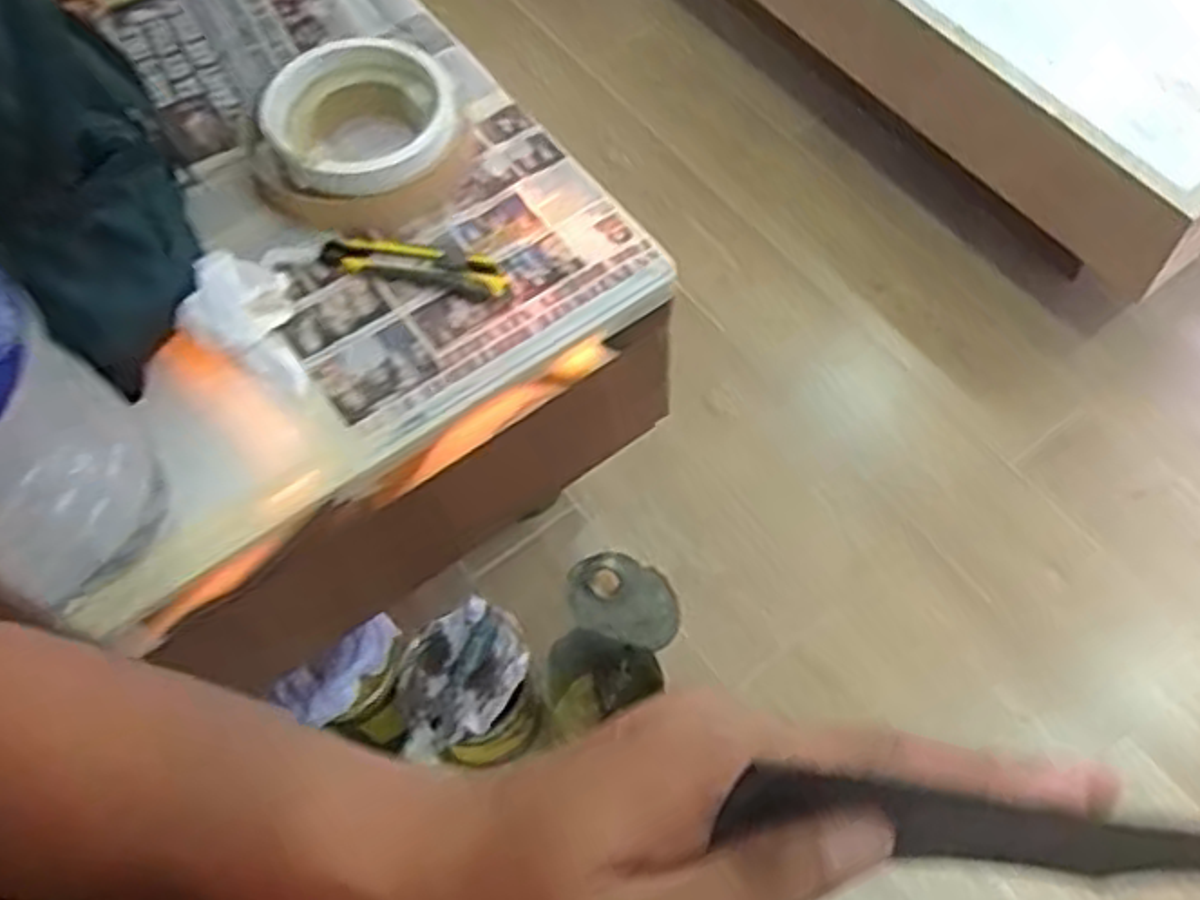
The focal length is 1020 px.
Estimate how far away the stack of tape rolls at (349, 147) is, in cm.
90.4
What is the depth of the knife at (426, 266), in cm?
86.4
